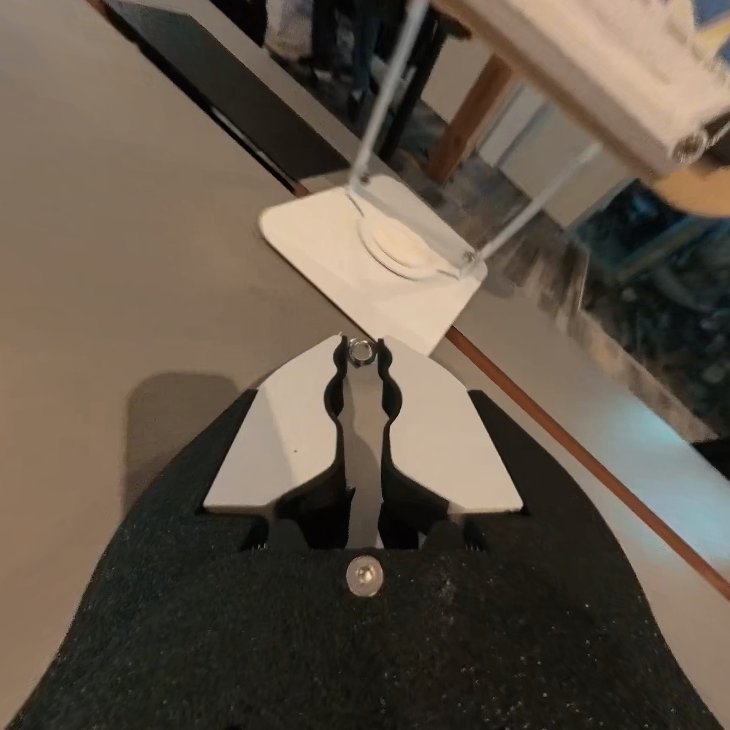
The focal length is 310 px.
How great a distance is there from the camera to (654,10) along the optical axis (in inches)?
5.86

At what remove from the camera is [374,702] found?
0.04 meters

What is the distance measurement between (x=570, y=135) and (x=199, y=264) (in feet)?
12.02

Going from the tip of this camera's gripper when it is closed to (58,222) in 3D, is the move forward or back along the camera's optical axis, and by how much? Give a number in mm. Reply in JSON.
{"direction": "forward", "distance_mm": 24}

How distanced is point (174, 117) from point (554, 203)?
11.958 ft

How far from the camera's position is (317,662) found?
4.0cm

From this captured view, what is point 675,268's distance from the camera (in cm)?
230.6

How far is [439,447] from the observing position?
0.246ft

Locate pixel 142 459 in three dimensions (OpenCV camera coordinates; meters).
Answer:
(-0.096, 0.040, 0.132)

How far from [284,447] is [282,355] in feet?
0.39

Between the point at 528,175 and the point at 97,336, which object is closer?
the point at 97,336

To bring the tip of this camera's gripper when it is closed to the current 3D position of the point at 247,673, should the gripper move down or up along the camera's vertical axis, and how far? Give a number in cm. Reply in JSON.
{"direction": "down", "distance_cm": 5.0}

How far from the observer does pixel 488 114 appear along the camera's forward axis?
1832 millimetres

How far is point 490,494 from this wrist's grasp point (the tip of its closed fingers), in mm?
91

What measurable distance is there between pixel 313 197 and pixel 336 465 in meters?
0.27

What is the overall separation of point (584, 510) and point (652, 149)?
0.21m

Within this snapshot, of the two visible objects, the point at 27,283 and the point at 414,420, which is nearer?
the point at 414,420

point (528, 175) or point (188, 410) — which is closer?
point (188, 410)

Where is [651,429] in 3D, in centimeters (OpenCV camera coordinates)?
(33.0, 7.4, 35.2)

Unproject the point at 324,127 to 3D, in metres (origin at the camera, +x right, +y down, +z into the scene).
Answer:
(-0.047, -0.281, 0.362)

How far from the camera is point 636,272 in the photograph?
2.43 metres

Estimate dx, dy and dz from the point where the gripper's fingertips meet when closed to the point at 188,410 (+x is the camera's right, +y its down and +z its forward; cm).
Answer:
(-8.6, 3.3, 0.6)

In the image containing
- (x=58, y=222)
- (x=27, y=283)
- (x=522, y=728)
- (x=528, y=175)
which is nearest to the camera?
(x=522, y=728)

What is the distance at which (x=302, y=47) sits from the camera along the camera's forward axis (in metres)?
2.31

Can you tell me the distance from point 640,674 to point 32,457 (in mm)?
180

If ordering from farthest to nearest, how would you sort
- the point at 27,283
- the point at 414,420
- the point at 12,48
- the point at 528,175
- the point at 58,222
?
the point at 528,175, the point at 12,48, the point at 58,222, the point at 27,283, the point at 414,420

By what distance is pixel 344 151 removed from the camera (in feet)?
1.16
